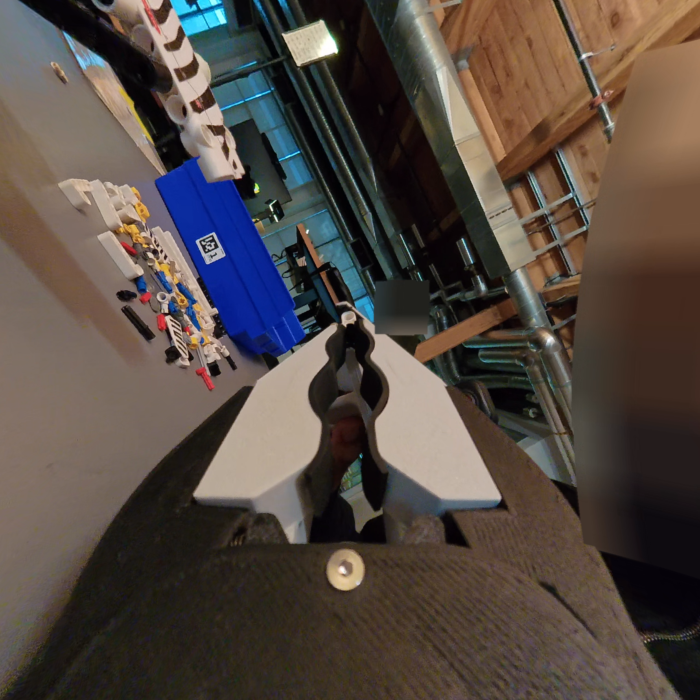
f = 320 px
[request] Is the camera more than 1.2 inches away from pixel column 196, row 511? Write 1 for yes and 0 for no.
[reply] 1
[request] What depth does the camera see pixel column 356, row 392 at?
[reply] 6.9 inches
[request] Say how far pixel column 23, row 131 is from pixel column 19, row 612.
[reply] 9.5 inches
[request] Give me the depth of pixel column 568, row 273.
[reply] 122.7 inches
[request] Which lies at the greater depth: pixel column 23, row 131 or pixel column 19, row 612?
[reply] Pixel column 23, row 131
[request] pixel column 146, row 262 further than 4.9 inches from cam
Write 1 for yes and 0 for no.
[reply] 1
